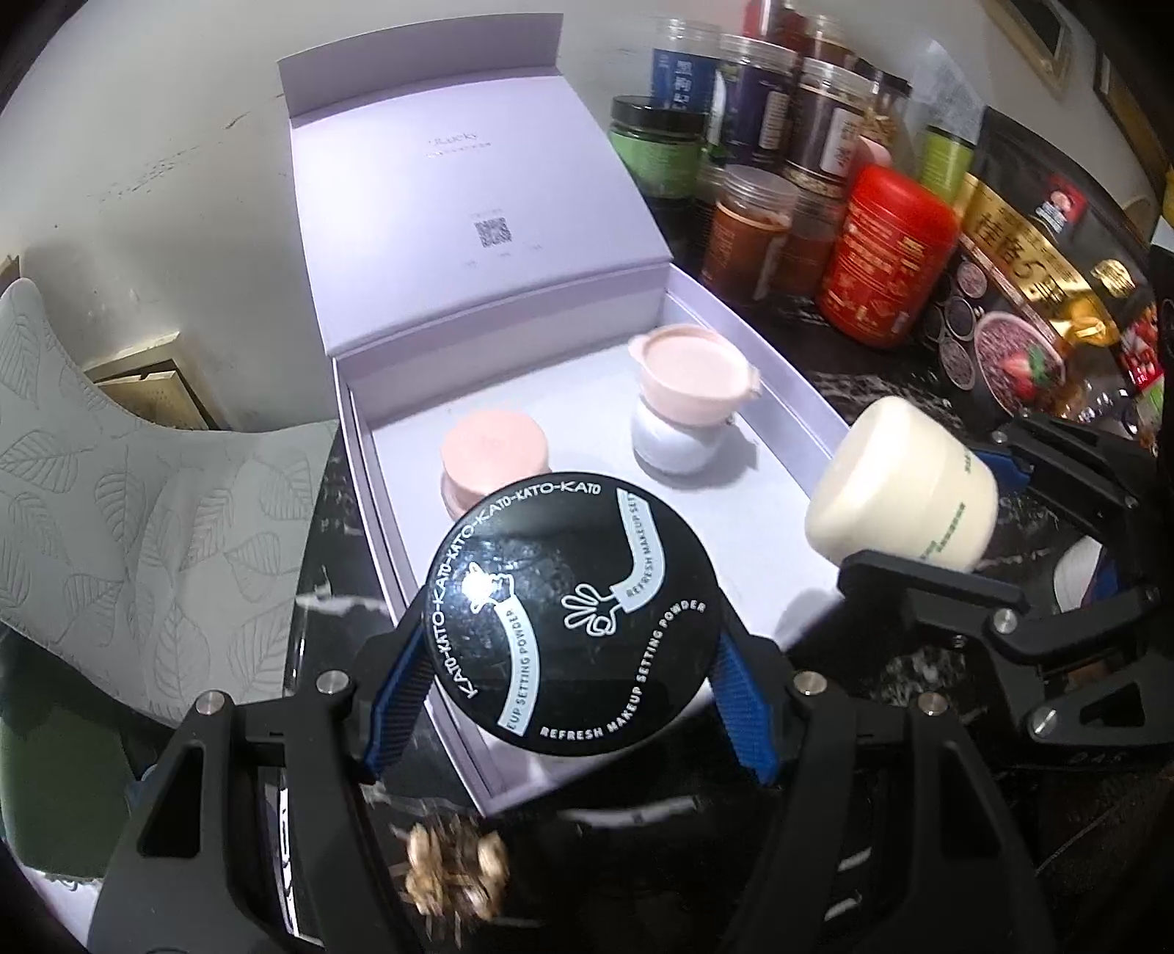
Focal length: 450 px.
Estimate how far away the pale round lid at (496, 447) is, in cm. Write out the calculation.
Actual size ≈ 5.1 cm
Edge pixels: (444, 472), (540, 427)
Apparent size = √((540 − 444)² + (472 − 427)²) = 106 px
Depth = focal length × actual size / apparent size = 450 × 5.1 / 106 = 21.7 cm
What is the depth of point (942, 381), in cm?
31.9
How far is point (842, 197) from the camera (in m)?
0.278
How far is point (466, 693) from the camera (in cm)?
8.4
